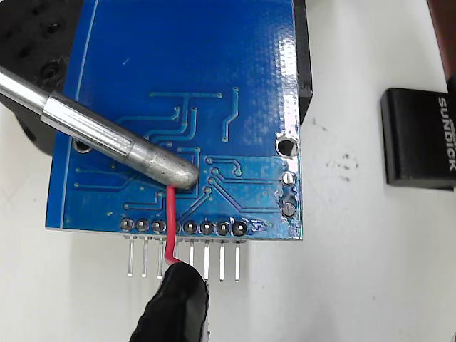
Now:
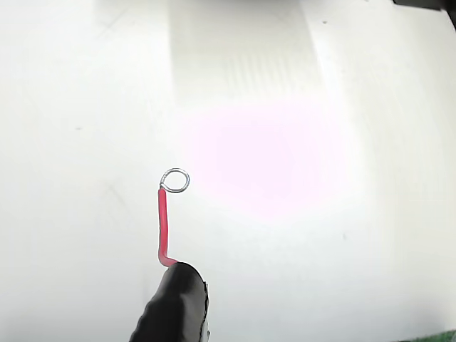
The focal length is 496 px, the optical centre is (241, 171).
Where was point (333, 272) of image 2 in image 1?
out of view
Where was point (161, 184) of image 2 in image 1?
out of view
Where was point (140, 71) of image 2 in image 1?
[44, 282]
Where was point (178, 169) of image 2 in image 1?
out of view
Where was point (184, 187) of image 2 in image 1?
out of view
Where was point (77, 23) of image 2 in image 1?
out of view
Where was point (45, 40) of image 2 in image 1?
out of view
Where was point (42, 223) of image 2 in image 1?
out of view
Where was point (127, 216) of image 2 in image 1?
out of view
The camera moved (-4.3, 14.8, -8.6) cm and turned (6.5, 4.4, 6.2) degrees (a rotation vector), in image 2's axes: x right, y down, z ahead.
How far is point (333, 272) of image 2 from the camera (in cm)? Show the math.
Match in image 1: out of view, so can't triangulate
Depth ~ 24.0 cm
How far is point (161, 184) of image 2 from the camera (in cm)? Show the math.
Match in image 1: out of view, so can't triangulate
Depth ~ 25.2 cm
